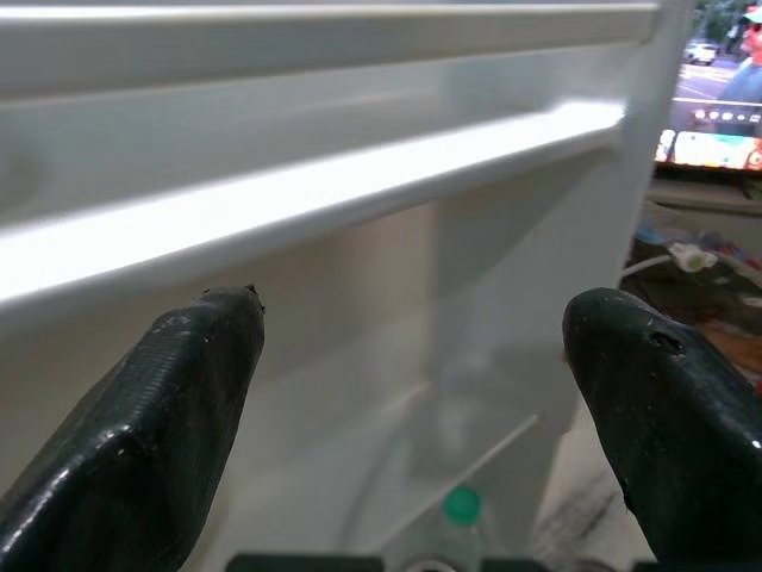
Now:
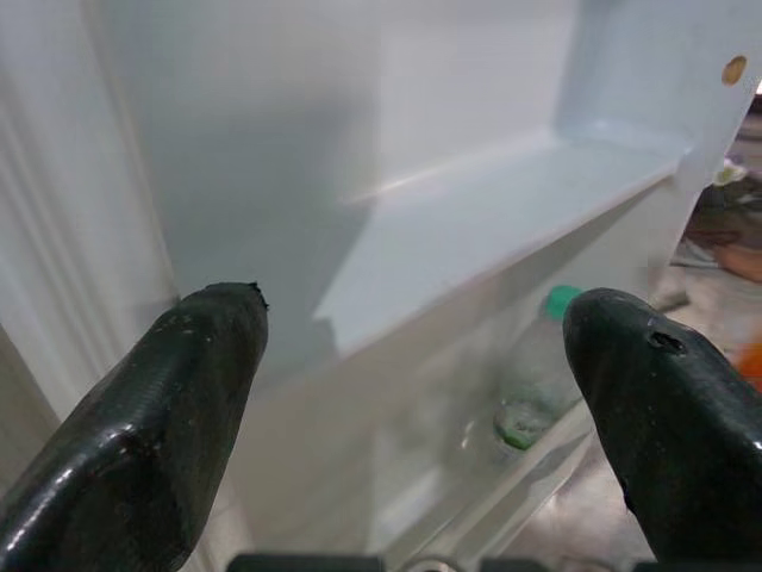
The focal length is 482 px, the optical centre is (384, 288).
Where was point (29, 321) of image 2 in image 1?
out of view
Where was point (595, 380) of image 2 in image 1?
on the gripper
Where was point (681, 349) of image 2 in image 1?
on the gripper
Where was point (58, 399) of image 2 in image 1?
out of view
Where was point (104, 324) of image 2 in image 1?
out of view
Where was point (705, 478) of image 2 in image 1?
on the gripper
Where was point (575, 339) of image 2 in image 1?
on the gripper
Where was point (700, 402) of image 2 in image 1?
on the gripper
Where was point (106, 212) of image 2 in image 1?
out of view
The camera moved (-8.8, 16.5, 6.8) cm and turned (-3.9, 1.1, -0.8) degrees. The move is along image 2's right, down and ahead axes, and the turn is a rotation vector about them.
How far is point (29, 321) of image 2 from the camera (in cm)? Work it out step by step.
Same point in image 1: out of view, so can't triangulate
Estimated depth ≈ 8.5 cm
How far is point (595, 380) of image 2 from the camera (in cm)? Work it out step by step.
Same point in image 1: it moves with the camera, so can't triangulate
Estimated depth ≈ 9.0 cm
